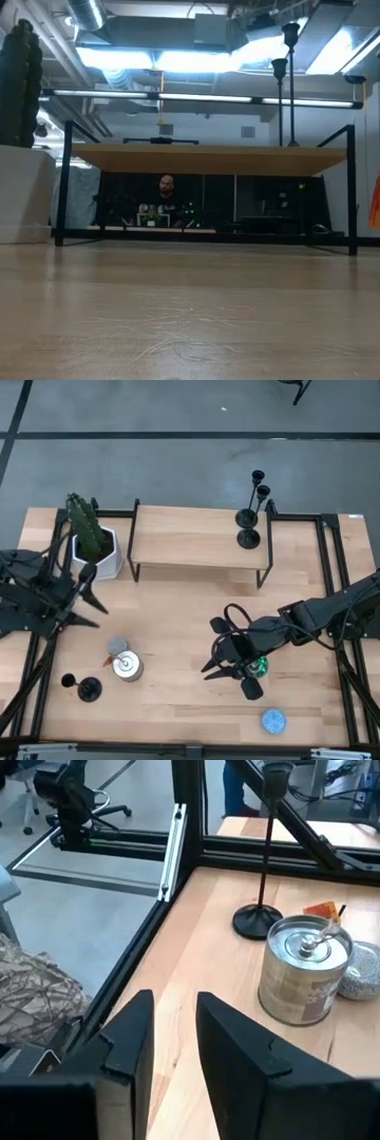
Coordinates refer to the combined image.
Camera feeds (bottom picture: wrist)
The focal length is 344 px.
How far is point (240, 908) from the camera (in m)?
0.48
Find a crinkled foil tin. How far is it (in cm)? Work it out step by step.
Location: (364, 969)
Endpoints: (360, 1000), (377, 944)
Apparent span = √((377 - 360)² + (1000 - 944)²) = 59 px
Actual span ≈ 6.3 cm
Depth = focal length × actual span / apparent span = 344 × 6.3 / 59 = 36.7 cm
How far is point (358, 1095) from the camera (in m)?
0.04
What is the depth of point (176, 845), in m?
0.53
